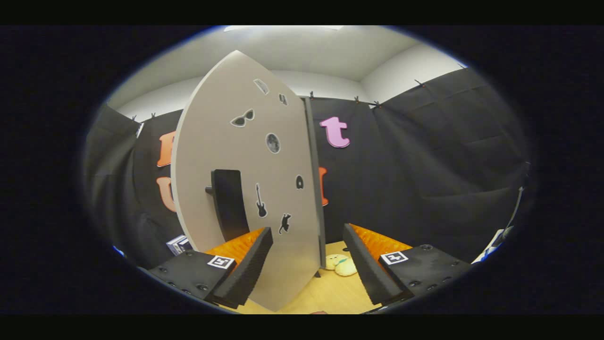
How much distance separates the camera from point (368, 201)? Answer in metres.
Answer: ~1.025 metres
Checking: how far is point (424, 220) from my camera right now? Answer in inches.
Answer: ~30.4 inches
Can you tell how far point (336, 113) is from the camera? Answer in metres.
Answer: ~1.081 metres
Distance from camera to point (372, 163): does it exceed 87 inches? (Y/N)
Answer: N
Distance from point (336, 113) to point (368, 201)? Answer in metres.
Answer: ~0.797 metres
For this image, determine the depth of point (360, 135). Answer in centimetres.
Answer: ~109.0 centimetres
